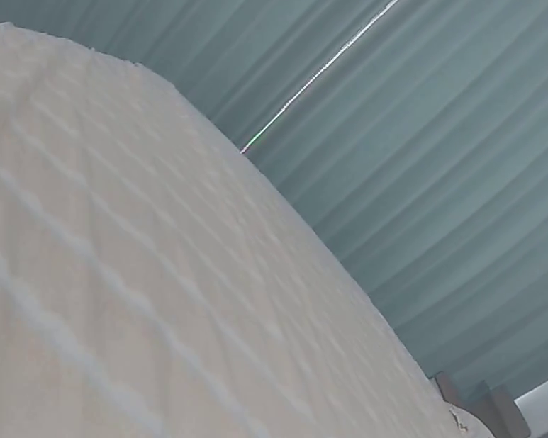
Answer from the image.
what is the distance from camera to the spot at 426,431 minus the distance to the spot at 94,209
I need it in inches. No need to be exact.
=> 18 inches
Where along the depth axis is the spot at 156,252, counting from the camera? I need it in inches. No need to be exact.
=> 13 inches
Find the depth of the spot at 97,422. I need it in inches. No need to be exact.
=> 6 inches
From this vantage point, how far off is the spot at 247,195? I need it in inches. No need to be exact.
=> 31 inches
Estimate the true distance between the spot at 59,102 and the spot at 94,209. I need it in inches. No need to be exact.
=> 9 inches
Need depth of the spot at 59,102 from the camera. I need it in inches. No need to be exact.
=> 16 inches
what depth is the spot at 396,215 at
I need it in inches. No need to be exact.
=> 59 inches
